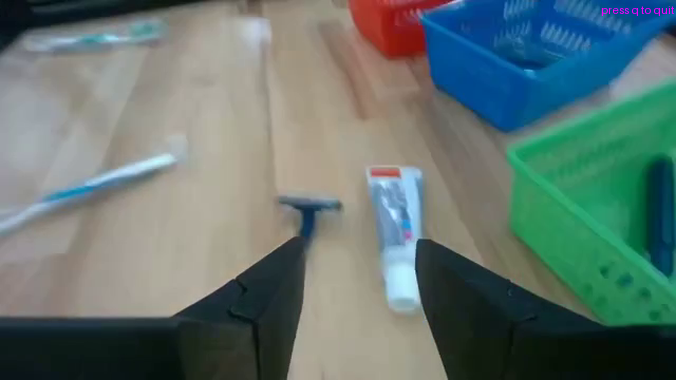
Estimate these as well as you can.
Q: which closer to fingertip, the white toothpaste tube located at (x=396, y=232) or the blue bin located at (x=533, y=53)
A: The white toothpaste tube
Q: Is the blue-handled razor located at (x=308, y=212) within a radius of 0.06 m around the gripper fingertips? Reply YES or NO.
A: NO
